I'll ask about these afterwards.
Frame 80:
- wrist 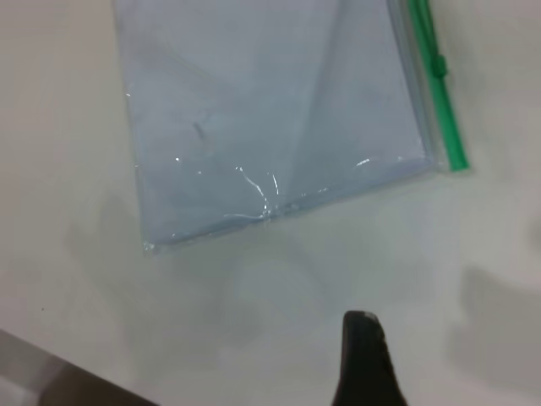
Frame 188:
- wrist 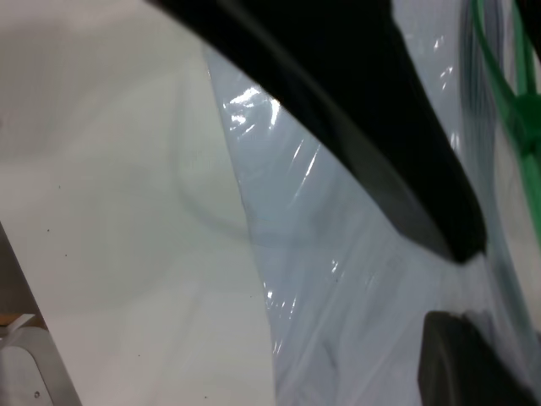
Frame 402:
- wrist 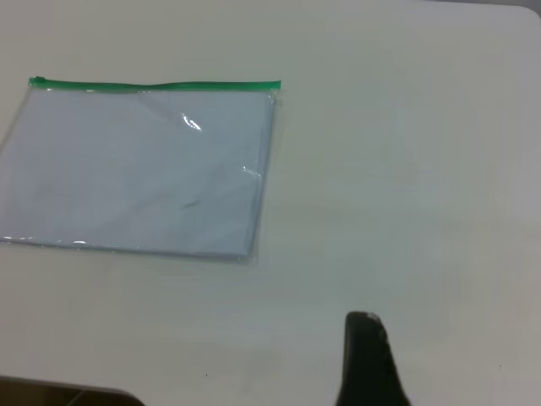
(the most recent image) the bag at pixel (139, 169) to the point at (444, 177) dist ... 337 mm.
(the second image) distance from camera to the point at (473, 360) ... 101 mm.
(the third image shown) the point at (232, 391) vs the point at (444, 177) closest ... The point at (232, 391).
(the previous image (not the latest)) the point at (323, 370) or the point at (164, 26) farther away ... The point at (164, 26).
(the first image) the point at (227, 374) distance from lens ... 362 mm.
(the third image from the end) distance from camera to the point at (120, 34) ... 412 mm.
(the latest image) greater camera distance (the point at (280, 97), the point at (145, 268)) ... The point at (280, 97).
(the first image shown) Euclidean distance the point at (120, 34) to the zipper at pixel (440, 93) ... 252 mm.
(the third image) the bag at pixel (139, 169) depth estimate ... 580 mm.
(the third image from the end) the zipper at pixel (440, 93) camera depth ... 305 mm.
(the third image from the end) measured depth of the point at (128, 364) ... 396 mm.
